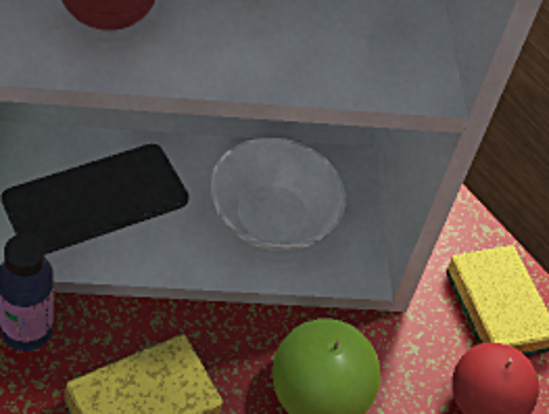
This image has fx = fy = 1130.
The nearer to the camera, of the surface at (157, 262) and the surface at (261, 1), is the surface at (261, 1).
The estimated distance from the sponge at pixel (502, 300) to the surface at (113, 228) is 0.33 metres.
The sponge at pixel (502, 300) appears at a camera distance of 0.98 metres.
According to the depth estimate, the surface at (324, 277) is 0.98 metres from the camera.
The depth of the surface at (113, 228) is 0.97 metres.
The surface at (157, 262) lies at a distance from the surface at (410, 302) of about 0.22 metres.
